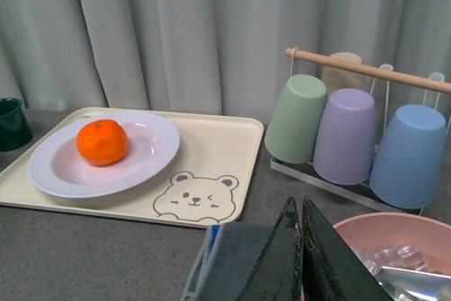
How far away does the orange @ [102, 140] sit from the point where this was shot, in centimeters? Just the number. 55.3
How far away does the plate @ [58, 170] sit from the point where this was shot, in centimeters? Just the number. 54.3
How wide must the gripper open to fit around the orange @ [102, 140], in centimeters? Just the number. 7.4
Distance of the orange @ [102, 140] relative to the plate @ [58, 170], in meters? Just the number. 0.079
